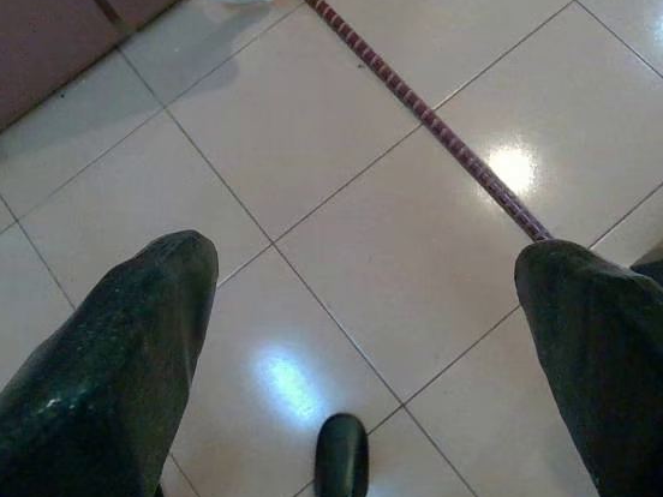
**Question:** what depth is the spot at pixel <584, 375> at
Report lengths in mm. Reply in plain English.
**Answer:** The spot at pixel <584, 375> has a depth from the camera of 78mm.

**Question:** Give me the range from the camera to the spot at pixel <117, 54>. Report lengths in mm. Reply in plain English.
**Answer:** Seen from the camera, the spot at pixel <117, 54> lies at a depth of 836mm.

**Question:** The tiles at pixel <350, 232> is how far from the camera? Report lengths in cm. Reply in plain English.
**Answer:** The tiles at pixel <350, 232> has a depth from the camera of 71.6cm.

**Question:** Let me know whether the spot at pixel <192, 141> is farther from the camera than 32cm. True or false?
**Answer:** true

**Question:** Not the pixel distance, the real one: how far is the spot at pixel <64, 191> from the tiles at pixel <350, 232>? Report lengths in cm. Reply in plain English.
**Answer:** The real-world distance between the spot at pixel <64, 191> and the tiles at pixel <350, 232> is approximately 48.0cm.

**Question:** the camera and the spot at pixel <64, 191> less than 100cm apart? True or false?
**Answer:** true

